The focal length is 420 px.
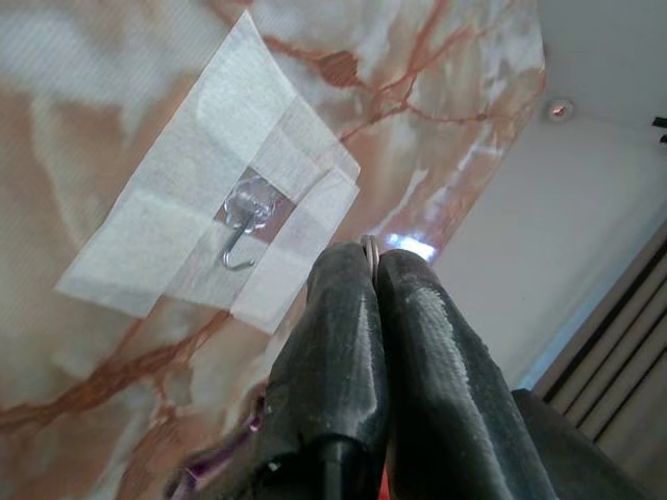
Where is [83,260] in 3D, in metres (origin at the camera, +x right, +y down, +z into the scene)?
(-0.081, 0.006, 0.135)

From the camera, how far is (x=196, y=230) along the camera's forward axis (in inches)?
6.33

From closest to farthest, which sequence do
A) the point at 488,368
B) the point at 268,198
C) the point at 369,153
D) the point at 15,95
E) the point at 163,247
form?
the point at 488,368 < the point at 15,95 < the point at 163,247 < the point at 268,198 < the point at 369,153

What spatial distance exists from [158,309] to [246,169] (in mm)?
66

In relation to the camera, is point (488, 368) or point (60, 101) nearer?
point (488, 368)

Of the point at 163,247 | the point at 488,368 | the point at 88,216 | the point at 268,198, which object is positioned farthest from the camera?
the point at 268,198

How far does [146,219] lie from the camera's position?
5.68 inches

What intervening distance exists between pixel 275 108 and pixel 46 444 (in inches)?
6.11

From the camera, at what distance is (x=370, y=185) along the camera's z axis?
24.1cm

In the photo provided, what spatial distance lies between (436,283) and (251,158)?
11.3 cm

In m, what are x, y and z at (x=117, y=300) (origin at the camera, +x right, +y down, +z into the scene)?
(-0.078, 0.021, 0.149)

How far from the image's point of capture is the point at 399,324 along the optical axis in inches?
2.59

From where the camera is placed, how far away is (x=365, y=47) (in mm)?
191

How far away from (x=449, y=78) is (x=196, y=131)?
0.579 ft

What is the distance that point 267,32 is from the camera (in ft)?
0.491

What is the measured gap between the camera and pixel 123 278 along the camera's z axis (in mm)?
148

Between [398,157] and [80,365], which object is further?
[398,157]

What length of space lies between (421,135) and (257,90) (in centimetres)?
13.3

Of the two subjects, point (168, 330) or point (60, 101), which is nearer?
point (60, 101)

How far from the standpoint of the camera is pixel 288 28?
155mm

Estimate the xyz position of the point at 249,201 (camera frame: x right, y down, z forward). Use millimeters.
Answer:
(-35, -17, 176)

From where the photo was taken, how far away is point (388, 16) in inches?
7.46

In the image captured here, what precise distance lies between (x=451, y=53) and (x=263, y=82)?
142mm
